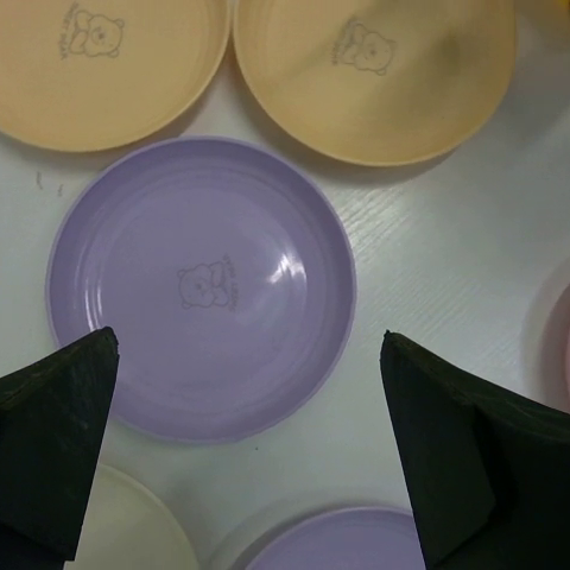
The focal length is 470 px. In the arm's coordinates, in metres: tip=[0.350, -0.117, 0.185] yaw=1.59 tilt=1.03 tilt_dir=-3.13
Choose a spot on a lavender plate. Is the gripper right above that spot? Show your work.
Lavender plate: pixel (201, 248)
Going straight down, the gripper lands at: (261, 351)
Gap right in the image: about -0.041 m
Gap up in the image: about 0.071 m
Image right, in the arm's axes = (cos(yaw), sin(yaw)) = (cos(1.59), sin(1.59)) = (-0.019, 1.000)
Image up, in the arm's axes = (-sin(yaw), cos(yaw)) = (-1.000, -0.019)
Move = gap right * image right + gap up * image up = -0.041 * (-0.019, 1.000) + 0.071 * (-1.000, -0.019) = (-0.070, -0.042) m
New position = tip + move = (0.350, -0.117) + (-0.070, -0.042) = (0.280, -0.159) m
Distance to move = sqrt((-0.070)^2 + (-0.042)^2) = 0.082 m
Lined up (within 0.02 m)? 0.082 >= 0.02, so no
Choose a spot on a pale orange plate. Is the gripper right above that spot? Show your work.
Pale orange plate: pixel (63, 74)
Going straight down, the gripper lands at: (261, 351)
Gap right in the image: about -0.138 m
Gap up in the image: about 0.196 m
Image right, in the arm's axes = (cos(yaw), sin(yaw)) = (cos(1.59), sin(1.59)) = (-0.019, 1.000)
Image up, in the arm's axes = (-sin(yaw), cos(yaw)) = (-1.000, -0.019)
Move = gap right * image right + gap up * image up = -0.138 * (-0.019, 1.000) + 0.196 * (-1.000, -0.019) = (-0.193, -0.142) m
New position = tip + move = (0.350, -0.117) + (-0.193, -0.142) = (0.157, -0.259) m
Distance to move = sqrt((-0.193)^2 + (-0.142)^2) = 0.240 m
Lined up (within 0.02 m)? 0.240 >= 0.02, so no
